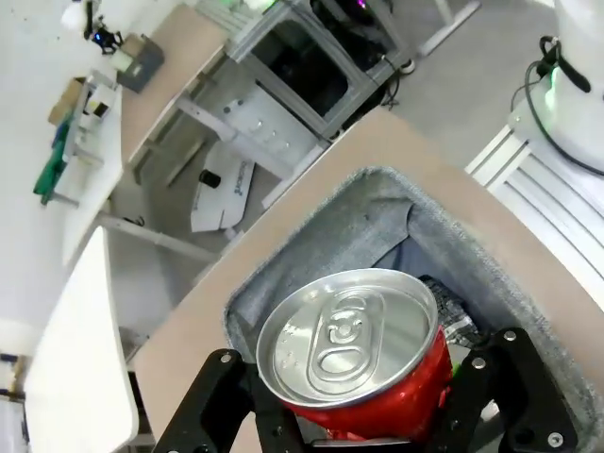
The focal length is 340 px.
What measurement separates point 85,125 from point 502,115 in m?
2.045

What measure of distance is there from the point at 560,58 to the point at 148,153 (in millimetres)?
3117

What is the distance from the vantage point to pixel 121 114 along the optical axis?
1378 mm

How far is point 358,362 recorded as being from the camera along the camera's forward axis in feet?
0.274

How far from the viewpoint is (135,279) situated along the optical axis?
1.738 meters

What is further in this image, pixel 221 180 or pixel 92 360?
pixel 221 180

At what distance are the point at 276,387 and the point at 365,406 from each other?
0.025 m

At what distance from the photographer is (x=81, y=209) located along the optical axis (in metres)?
1.292

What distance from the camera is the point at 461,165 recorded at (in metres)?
1.140

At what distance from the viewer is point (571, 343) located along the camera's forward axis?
0.682ft

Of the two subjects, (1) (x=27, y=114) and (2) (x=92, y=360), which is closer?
(2) (x=92, y=360)

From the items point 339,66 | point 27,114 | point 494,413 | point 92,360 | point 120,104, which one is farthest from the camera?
point 27,114

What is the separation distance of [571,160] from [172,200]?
2.308m

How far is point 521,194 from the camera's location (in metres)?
0.396

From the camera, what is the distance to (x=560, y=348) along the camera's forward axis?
156 millimetres

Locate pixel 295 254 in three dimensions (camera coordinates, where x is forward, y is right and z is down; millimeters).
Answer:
(330, -6, 21)

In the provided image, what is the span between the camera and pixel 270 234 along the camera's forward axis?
44.7cm

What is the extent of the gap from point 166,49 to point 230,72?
1.113 feet

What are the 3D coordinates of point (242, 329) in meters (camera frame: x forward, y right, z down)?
(0.329, -0.061, 0.098)

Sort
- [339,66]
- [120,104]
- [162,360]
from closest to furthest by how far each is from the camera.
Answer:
1. [162,360]
2. [339,66]
3. [120,104]

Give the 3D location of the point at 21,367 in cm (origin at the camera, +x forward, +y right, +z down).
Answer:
(123.2, -146.4, 70.5)

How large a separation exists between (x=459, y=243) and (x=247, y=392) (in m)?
0.179

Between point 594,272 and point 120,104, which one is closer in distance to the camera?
point 594,272
